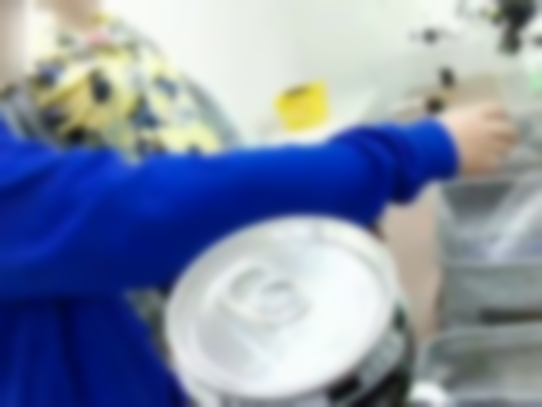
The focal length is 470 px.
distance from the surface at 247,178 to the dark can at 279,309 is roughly 0.31 m
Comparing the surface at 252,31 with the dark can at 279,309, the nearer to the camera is the dark can at 279,309.
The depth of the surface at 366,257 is 0.11 m.
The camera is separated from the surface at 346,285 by 0.10 m.
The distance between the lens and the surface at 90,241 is 0.37 m.
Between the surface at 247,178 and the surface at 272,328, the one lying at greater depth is the surface at 247,178.
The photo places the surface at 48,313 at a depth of 0.48 m.
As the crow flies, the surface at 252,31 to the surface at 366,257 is 3.19 m.
